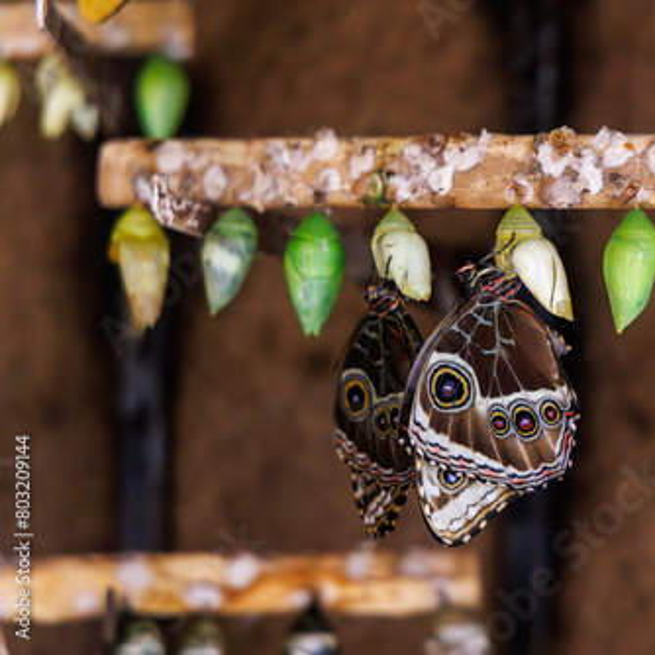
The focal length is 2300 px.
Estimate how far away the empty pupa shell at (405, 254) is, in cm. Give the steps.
Opposite edges: (392, 208), (410, 299)
True span ≈ 2.4 cm
Span in the image = √((410 − 392)² + (299 − 208)²) = 93 px
Depth = focal length × true span ÷ span in the image = 2300 × 2.4 ÷ 93 = 59.4 cm
